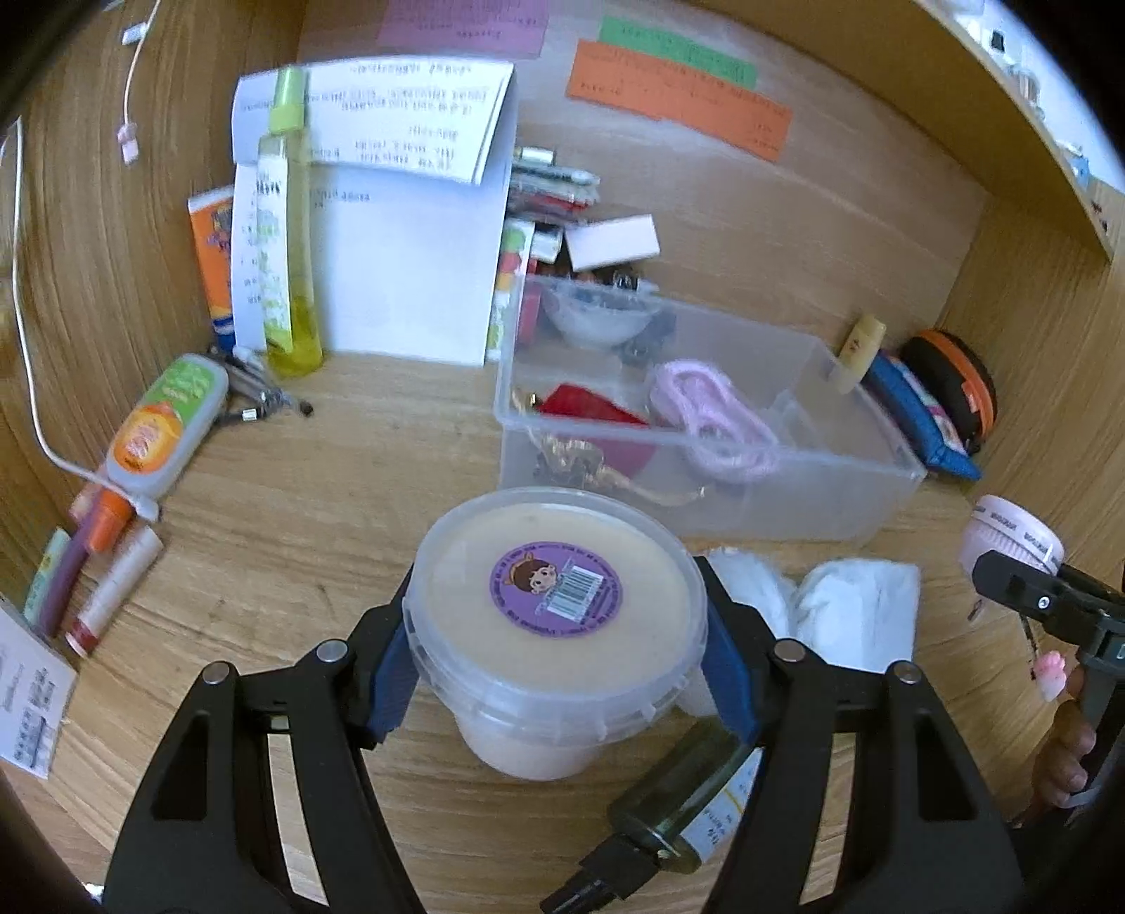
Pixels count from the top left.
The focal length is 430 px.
1. Camera-frame coordinates of the tall yellow bottle (x right, y down, z forward), in mm?
(-186, -73, 254)
2. xyz of the purple sticker relative to the camera, in mm, axes x right, y down, z forward.
(-2, 29, 89)
